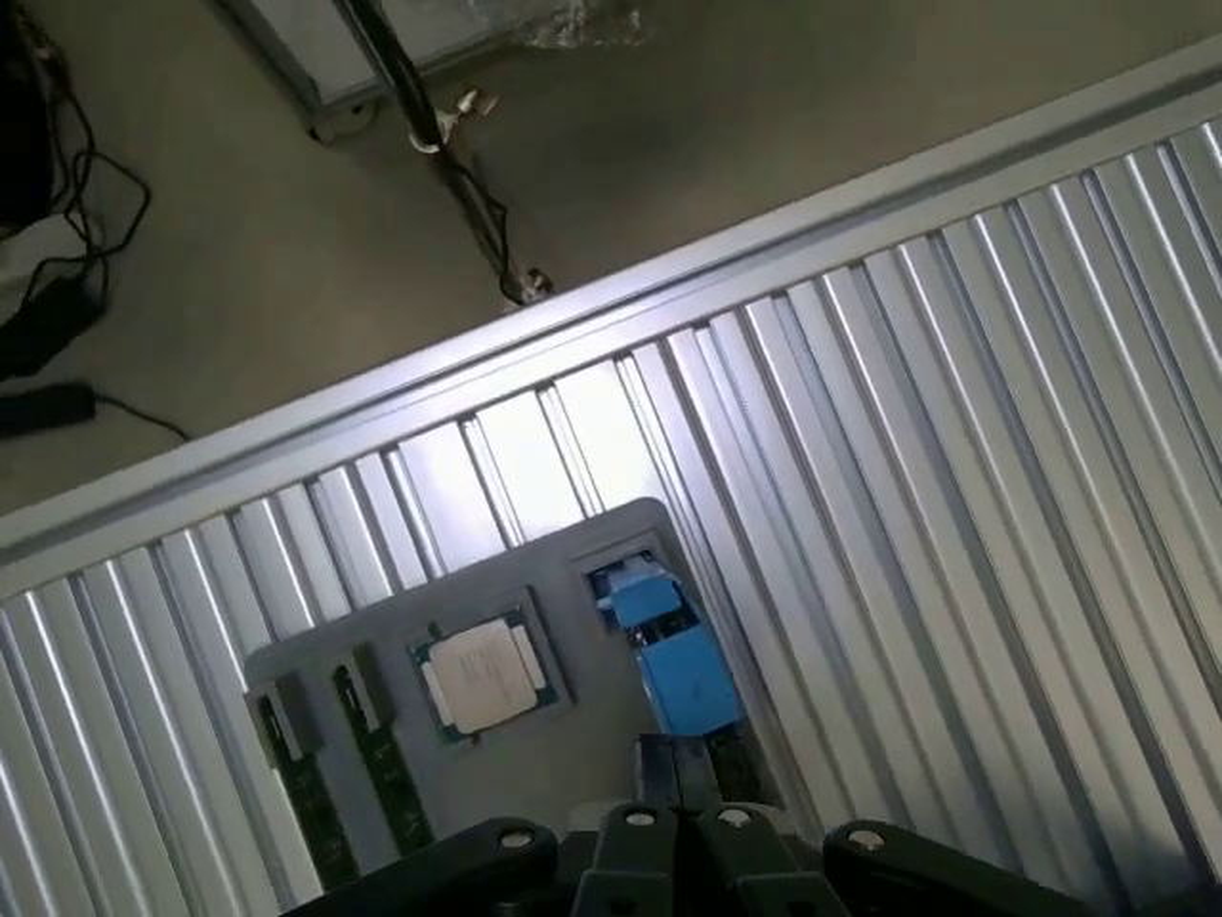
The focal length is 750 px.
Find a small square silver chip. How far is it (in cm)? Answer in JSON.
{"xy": [487, 675], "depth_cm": 32.4}
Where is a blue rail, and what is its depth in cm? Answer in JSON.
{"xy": [673, 660], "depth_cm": 18.7}
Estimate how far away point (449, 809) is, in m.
0.335
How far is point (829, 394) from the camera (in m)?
0.353
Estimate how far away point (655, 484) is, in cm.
35.0
